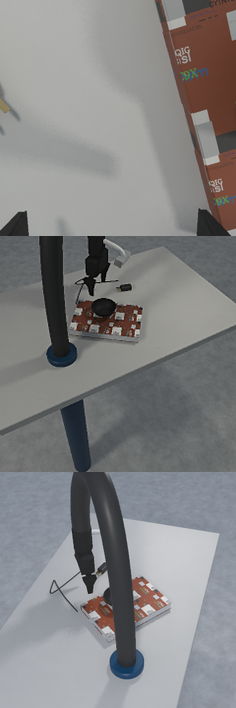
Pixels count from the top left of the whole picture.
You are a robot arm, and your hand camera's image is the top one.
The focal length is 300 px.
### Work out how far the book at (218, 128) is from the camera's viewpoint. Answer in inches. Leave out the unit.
6.0

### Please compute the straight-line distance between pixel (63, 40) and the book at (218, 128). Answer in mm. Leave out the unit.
94

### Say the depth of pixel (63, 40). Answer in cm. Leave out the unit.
16.4

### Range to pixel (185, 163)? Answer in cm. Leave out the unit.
18.2

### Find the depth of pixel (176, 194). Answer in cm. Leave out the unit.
18.8

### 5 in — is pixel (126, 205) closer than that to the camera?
No.

